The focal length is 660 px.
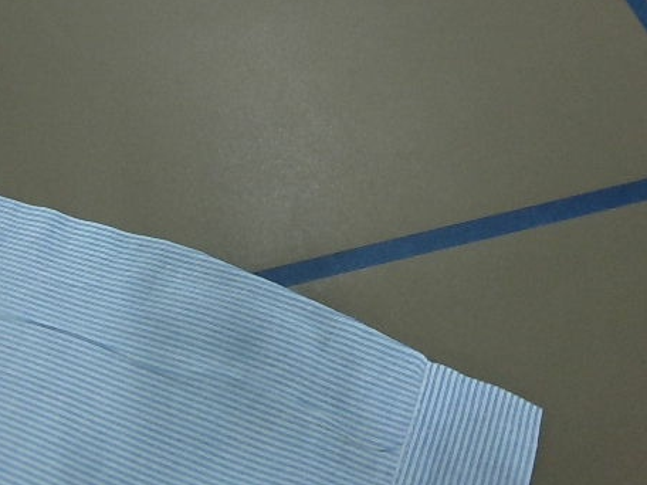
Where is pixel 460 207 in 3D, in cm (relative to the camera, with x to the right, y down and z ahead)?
(5.9, -1.5, 28.7)

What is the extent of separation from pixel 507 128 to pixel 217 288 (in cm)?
15.0

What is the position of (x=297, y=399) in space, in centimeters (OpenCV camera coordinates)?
(-1.0, 6.0, 25.4)

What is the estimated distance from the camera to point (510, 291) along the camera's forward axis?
10.59 inches

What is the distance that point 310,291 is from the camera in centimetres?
27.4

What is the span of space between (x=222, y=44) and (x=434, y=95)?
0.374ft

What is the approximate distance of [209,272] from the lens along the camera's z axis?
277mm

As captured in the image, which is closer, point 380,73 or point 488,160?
point 488,160

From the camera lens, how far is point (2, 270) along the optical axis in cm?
28.4

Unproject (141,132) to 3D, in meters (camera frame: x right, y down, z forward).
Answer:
(-0.089, -0.054, 0.315)

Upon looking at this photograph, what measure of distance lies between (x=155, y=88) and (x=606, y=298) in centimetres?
22.9

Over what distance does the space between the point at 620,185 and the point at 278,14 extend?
0.188 meters

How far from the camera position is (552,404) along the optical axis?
0.249 metres

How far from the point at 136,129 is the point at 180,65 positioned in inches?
1.72

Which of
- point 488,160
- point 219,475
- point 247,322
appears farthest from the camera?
point 488,160

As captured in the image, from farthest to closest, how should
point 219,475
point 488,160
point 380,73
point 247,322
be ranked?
point 380,73, point 488,160, point 247,322, point 219,475

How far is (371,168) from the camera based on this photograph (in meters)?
0.299

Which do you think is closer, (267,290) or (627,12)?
(267,290)

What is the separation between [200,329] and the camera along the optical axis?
0.266 metres

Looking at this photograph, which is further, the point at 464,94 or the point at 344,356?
the point at 464,94

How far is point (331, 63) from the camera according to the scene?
328mm

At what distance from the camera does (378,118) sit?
1.022ft
